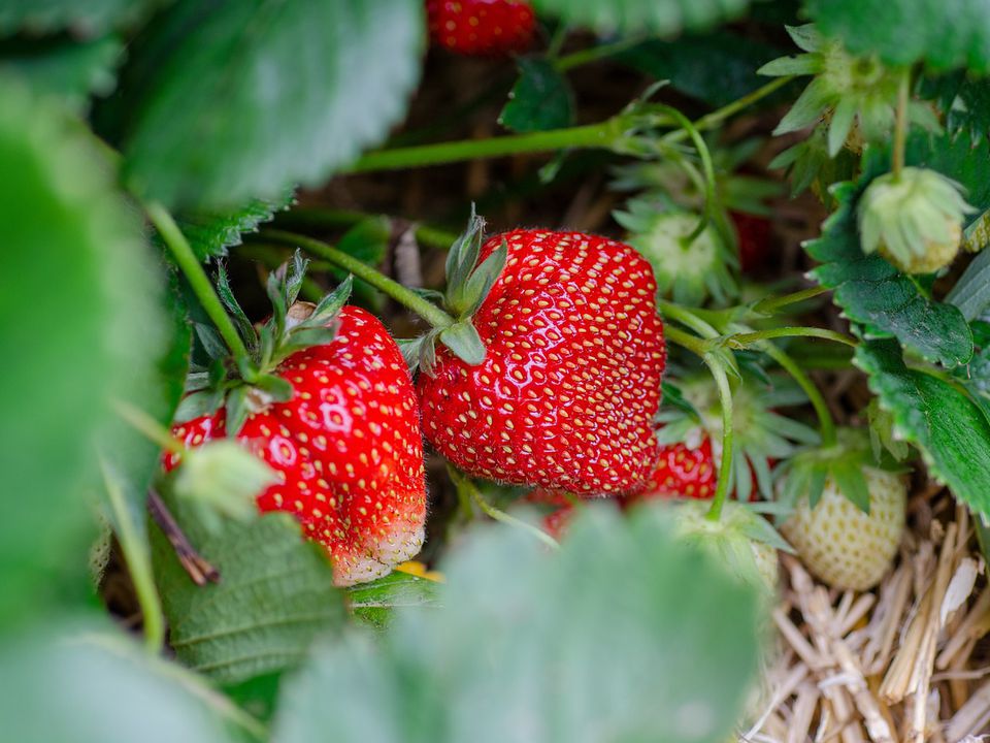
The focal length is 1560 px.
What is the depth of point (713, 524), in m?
0.237
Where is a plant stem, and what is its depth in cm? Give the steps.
Position in the image: (492, 148)
Endpoints: (348, 170), (624, 127)
Size in pixels = √((624 − 348)² + (170 − 127)²) = 279 px
True size ≈ 4.7 cm
Depth = focal length × true size ÷ size in pixels = 1560 × 4.7 ÷ 279 = 26.3 cm
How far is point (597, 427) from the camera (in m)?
0.226
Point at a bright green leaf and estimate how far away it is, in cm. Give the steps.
Position in the image: (246, 596)
Endpoints: (162, 594), (341, 601)
Size in pixels = √((341 − 162)² + (601 − 594)²) = 179 px
True size ≈ 2.2 cm
Depth = focal length × true size ÷ size in pixels = 1560 × 2.2 ÷ 179 = 19.2 cm
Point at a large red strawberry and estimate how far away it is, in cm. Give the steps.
Position in the image: (338, 445)
Endpoints: (295, 307), (380, 575)
Size in pixels = √((380 − 295)² + (575 − 307)²) = 281 px
True size ≈ 3.8 cm
Depth = focal length × true size ÷ size in pixels = 1560 × 3.8 ÷ 281 = 21.1 cm
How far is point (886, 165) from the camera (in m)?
0.208
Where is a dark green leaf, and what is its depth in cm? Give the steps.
Position in the image: (885, 289)
Endpoints: (825, 223), (955, 365)
Size in pixels = √((955 − 825)² + (365 − 223)²) = 193 px
True size ≈ 2.6 cm
Depth = focal length × true size ÷ size in pixels = 1560 × 2.6 ÷ 193 = 21.0 cm
